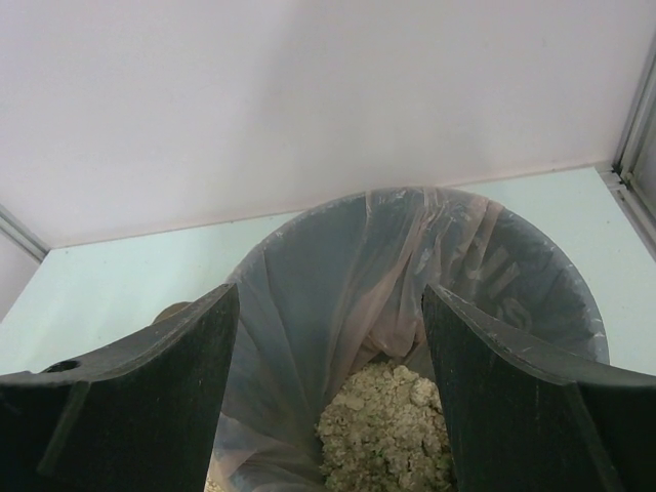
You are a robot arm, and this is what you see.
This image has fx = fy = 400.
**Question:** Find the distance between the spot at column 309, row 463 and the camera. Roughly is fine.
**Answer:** approx. 34 centimeters

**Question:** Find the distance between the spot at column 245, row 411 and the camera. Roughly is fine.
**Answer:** approx. 28 centimeters

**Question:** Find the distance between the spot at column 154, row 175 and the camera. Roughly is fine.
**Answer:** approx. 72 centimeters

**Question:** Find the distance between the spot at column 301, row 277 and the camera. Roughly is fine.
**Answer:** approx. 34 centimeters

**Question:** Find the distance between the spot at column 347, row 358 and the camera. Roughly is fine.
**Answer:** approx. 40 centimeters

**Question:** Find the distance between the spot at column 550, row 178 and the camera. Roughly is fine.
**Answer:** approx. 66 centimeters

